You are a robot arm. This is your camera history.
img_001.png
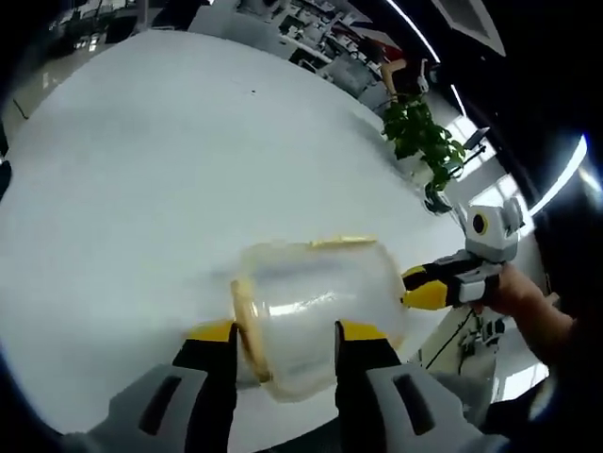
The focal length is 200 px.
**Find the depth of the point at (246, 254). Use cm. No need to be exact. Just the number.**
19

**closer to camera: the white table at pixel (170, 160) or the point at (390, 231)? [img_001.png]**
white table at pixel (170, 160)

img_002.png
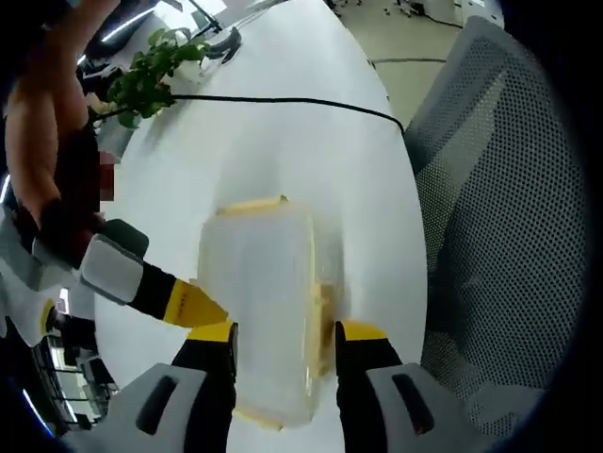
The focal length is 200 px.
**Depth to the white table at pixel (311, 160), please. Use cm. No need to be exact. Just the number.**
23

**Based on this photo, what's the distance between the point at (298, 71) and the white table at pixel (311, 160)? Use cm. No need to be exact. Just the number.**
25

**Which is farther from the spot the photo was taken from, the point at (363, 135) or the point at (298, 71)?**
point at (298, 71)

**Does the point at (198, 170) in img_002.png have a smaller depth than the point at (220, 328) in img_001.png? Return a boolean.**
False

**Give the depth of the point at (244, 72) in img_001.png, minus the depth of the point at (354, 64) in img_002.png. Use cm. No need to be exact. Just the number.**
13

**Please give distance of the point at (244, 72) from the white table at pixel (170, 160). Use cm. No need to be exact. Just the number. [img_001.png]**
38

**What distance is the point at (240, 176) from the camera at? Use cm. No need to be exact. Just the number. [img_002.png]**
28

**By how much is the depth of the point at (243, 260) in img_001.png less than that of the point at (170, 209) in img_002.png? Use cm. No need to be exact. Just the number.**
17

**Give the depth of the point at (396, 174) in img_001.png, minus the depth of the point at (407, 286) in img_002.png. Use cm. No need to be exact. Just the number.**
38

